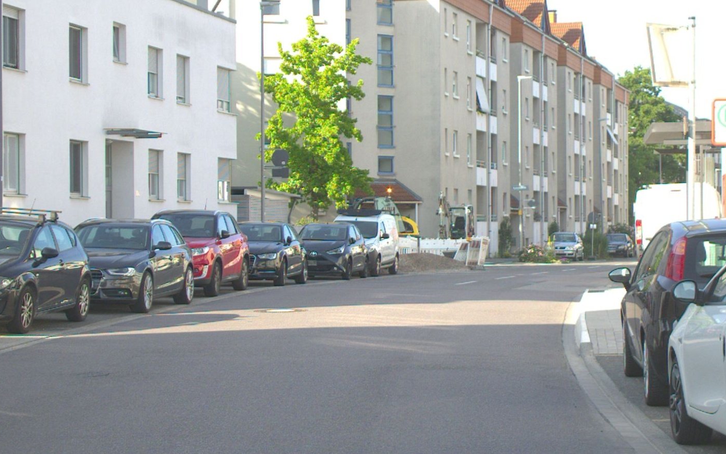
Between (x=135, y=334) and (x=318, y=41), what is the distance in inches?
2033

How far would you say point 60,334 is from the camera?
2190cm

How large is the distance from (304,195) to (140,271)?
35641mm

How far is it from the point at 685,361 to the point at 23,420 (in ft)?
15.5

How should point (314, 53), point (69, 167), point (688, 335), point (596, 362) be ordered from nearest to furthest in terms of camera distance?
point (688, 335) → point (596, 362) → point (69, 167) → point (314, 53)

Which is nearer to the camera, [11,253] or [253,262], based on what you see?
[11,253]

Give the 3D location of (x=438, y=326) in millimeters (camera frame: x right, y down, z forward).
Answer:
(1000, 1301, 23356)

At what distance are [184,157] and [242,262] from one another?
50.0ft

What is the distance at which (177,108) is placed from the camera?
48.4 meters

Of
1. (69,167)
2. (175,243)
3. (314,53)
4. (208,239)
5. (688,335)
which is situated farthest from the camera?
(314,53)

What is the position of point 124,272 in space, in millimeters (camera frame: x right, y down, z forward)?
(-3621, 689, 26747)

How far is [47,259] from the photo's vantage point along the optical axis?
894 inches

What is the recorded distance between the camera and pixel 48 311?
2267 cm

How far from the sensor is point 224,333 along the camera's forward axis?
2172cm

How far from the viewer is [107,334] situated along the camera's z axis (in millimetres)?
21834

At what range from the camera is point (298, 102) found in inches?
2907

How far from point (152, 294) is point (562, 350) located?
9216 mm

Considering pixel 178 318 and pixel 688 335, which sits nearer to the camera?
pixel 688 335

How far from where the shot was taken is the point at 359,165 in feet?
239

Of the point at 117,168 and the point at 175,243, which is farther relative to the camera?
the point at 117,168

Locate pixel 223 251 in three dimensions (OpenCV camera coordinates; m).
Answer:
(-2.57, 0.46, 32.56)

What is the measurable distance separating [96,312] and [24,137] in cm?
1476

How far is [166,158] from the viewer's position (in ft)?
157
